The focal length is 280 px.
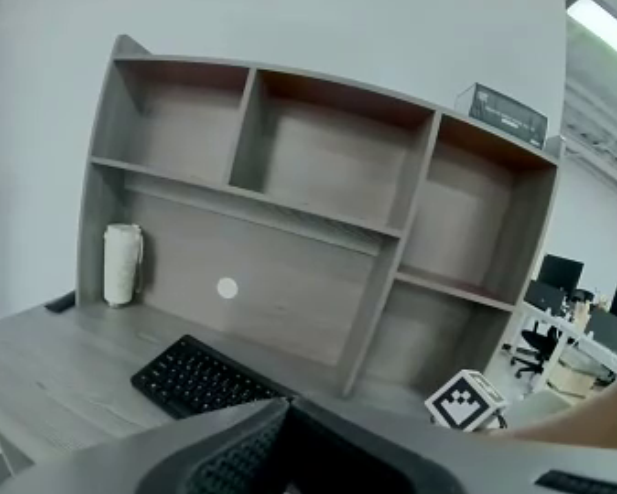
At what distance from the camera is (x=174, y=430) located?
70mm

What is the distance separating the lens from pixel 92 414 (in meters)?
0.278

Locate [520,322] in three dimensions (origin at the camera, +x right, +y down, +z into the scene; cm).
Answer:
(279.3, 93.0, 311.1)

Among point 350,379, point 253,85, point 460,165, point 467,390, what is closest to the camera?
point 467,390

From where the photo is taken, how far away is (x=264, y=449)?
0.079 m

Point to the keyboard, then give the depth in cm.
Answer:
[198,375], 41.0 cm

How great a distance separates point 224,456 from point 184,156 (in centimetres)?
63.5

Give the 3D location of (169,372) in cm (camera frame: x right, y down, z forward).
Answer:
(-23.2, 21.1, 40.1)

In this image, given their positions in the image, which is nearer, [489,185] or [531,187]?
[531,187]

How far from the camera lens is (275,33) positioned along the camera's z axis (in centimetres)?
53.2

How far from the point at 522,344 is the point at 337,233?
4044 millimetres

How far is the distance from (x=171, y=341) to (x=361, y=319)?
403mm

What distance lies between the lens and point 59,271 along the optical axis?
2.206 ft

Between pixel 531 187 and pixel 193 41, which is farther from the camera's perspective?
pixel 193 41

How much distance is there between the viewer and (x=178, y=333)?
0.556 meters

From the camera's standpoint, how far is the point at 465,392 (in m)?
0.289

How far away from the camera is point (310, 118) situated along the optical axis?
1.830 ft

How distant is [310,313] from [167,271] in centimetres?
36.1
